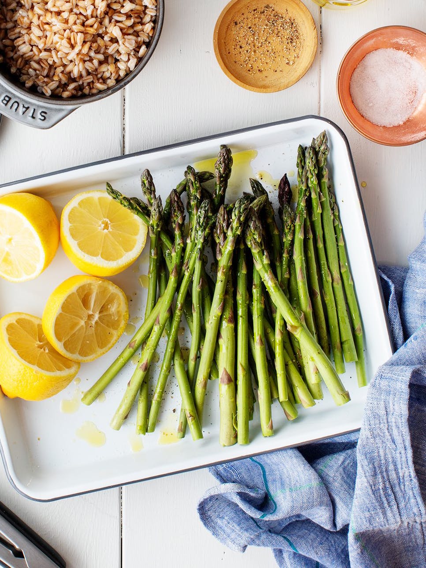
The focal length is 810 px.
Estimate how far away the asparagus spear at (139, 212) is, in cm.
59.9
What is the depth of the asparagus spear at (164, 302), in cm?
59.6
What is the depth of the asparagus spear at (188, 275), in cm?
59.6
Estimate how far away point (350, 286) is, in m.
0.605
